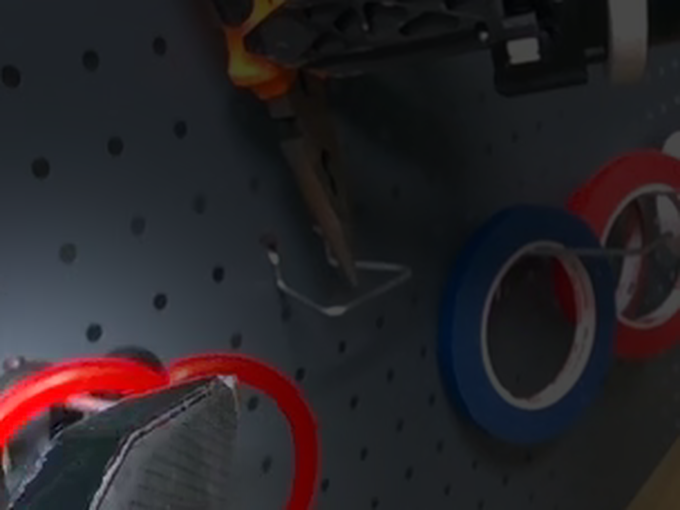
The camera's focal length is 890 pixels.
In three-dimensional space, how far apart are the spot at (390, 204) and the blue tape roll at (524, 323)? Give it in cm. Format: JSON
{"estimate_cm": 12.0}
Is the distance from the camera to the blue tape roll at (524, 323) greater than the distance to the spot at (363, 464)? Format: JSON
{"estimate": true}
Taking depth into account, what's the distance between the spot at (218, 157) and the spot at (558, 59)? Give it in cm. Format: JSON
{"estimate_cm": 11.0}
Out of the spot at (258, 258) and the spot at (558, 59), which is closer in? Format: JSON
{"estimate": "spot at (558, 59)"}
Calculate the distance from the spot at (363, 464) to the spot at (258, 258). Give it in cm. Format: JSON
{"estimate_cm": 10.4}
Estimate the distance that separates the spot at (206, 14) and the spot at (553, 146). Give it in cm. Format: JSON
{"estimate_cm": 21.7}
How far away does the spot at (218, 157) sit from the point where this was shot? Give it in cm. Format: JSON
{"estimate_cm": 29.0}
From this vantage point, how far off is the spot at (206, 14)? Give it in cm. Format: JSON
{"estimate_cm": 28.3}
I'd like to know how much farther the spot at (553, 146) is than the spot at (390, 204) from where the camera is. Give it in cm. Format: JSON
{"estimate_cm": 8.9}
